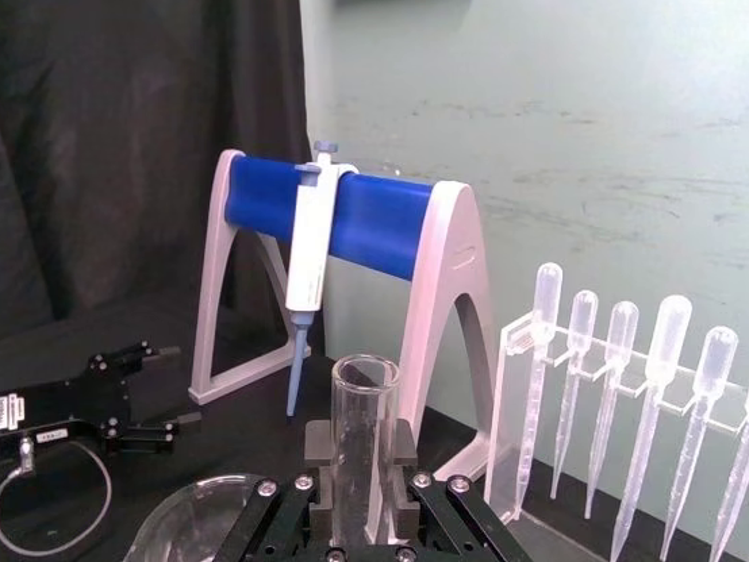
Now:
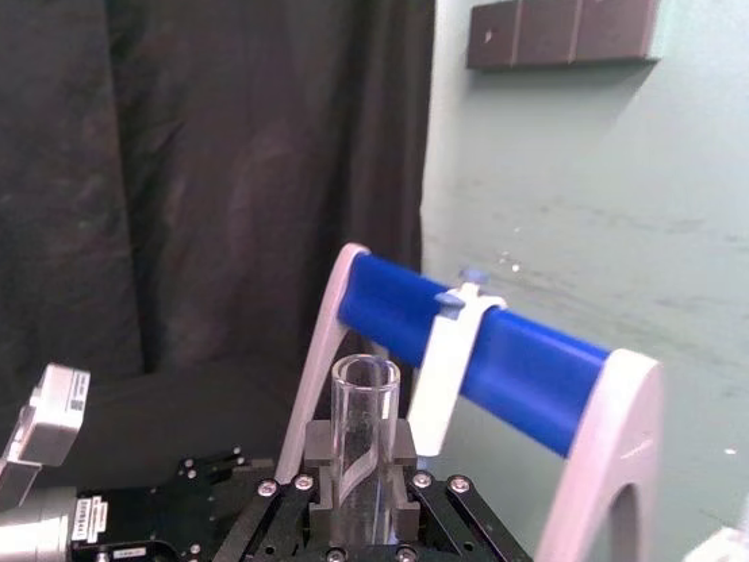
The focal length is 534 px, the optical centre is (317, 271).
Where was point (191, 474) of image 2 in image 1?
[102, 366]
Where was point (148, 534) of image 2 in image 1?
[66, 416]
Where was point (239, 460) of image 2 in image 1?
[148, 350]
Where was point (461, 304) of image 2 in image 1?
[317, 170]
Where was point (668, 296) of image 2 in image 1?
[522, 173]
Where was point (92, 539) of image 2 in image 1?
[13, 427]
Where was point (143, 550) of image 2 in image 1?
[65, 431]
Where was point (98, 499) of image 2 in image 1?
[13, 396]
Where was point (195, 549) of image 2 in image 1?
[113, 421]
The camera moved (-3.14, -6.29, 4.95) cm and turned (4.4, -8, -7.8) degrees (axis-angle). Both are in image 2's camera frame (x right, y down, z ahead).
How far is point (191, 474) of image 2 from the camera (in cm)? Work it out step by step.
Match in image 1: (102, 366)
Lens distortion: small
With the camera's turn undone = (102, 366) rotated by (-4.4, 8, 7.8) degrees = (169, 379)
Shift in y = 379 − 474 = -95 px
Pixels from centre = 379 − 271 = 108 px
Depth = (focal length × move down − pixels from centre × move ahead) / shift = (534 × (-6.29) − 108 × 4.95) / (-95) = (-3358.86 − 534.6) / (-95) = -3893.46 / (-95) = 41.0 cm
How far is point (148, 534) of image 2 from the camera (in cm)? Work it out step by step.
Match in image 1: (66, 416)
Lens distortion: small
With the camera's turn undone = (66, 416) rotated by (-4.4, 8, 7.8) degrees = (129, 422)
Shift in y = 422 − 534 = -112 px
Pixels from centre = 422 − 271 = 151 px
Depth = (focal length × move down − pixels from centre × move ahead) / shift = (534 × (-6.29) − 151 × 4.95) / (-112) = (-3358.86 − 747.45) / (-112) = -4106.31 / (-112) = 36.7 cm
